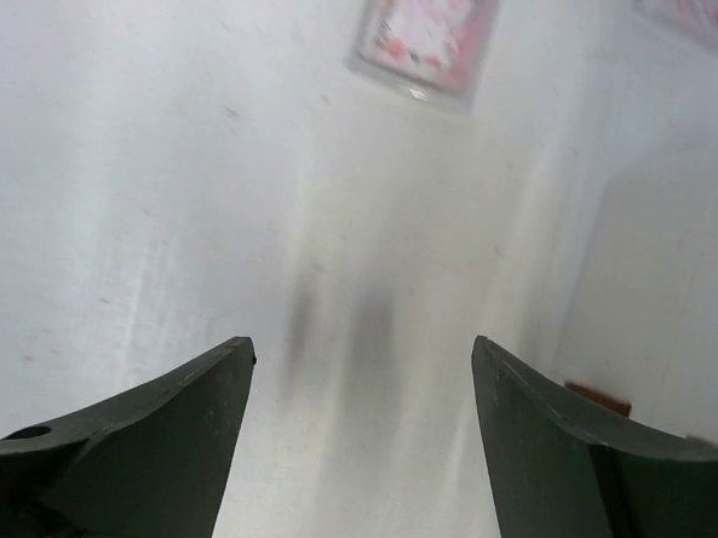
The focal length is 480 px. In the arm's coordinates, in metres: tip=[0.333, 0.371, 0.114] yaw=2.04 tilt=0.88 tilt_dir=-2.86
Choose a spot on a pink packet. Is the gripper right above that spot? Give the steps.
Pink packet: at (424, 43)
Going straight down, the gripper lands at: (328, 326)
Error right in the picture ≈ 0.047 m
Error up in the picture ≈ 0.144 m
Picture right, in the arm's axes = (cos(yaw), sin(yaw)) = (cos(2.04), sin(2.04)) = (-0.452, 0.892)
Picture up, in the arm's axes = (-sin(yaw), cos(yaw)) = (-0.892, -0.452)
Move = error right × picture right + error up × picture up = 0.047 × (-0.452, 0.892) + 0.144 × (-0.892, -0.452) = (-0.150, -0.023) m
Target = tip + move = (0.333, 0.371) + (-0.150, -0.023) = (0.183, 0.348) m
Distance to move = √((-0.150)² + (-0.023)²) = 0.152 m
Lined up (within 0.02 m)? 0.152 ≥ 0.02, so no
